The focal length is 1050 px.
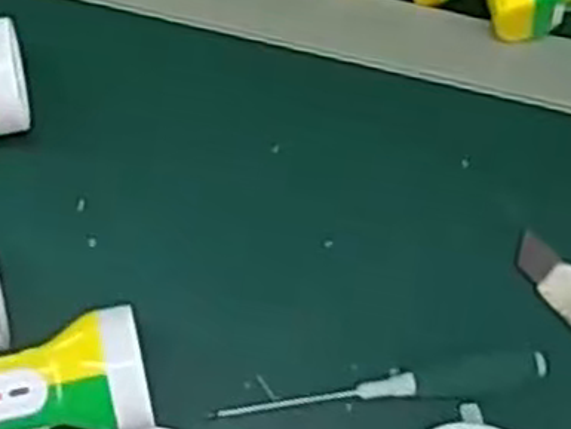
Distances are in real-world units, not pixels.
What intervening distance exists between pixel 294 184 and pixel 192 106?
63mm

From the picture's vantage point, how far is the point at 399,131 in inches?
20.75

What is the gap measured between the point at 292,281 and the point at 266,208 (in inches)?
1.49

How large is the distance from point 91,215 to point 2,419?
0.375ft

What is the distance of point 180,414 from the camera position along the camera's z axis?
1.538ft

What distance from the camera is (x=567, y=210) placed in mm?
528

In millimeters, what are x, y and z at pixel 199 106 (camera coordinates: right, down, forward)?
(-43, -54, 517)

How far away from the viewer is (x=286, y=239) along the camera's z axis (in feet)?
1.67

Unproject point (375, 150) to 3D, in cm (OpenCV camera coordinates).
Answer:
(4.4, -3.1, 52.4)

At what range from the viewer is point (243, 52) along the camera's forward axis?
529mm

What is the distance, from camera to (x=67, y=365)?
428 mm

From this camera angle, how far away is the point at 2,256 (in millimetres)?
486

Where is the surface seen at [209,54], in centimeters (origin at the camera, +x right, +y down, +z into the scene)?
(-3.8, -8.1, 52.5)

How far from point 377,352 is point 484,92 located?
14.7 centimetres

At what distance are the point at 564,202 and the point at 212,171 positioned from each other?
17.1cm

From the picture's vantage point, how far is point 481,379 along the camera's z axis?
490 mm

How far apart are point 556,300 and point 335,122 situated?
13.4 centimetres

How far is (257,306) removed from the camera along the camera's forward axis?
19.65 inches
